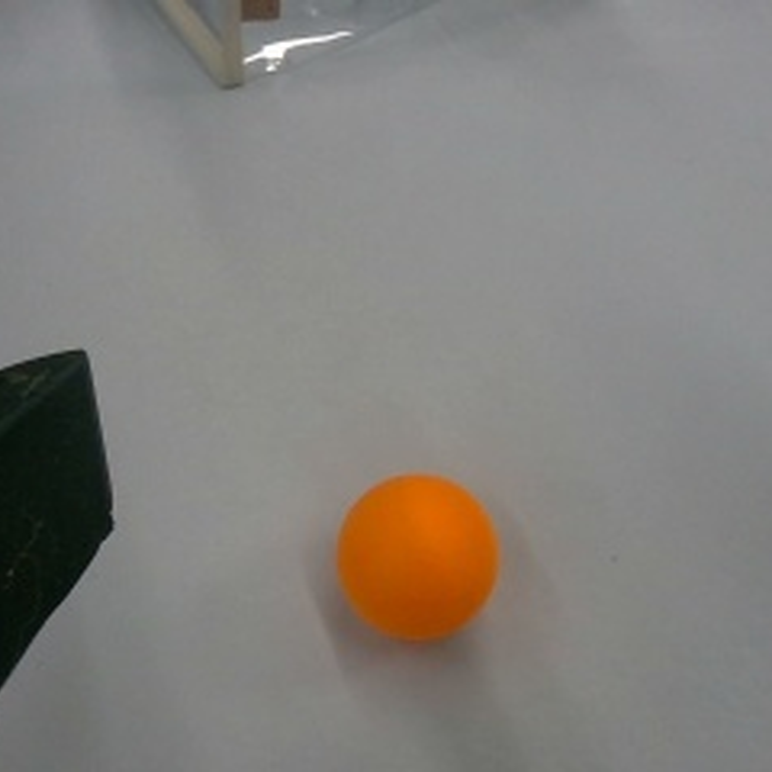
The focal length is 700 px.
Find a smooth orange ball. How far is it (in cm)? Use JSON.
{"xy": [419, 554], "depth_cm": 16.1}
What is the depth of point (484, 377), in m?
0.23
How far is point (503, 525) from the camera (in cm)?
20.2
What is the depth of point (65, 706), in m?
0.17
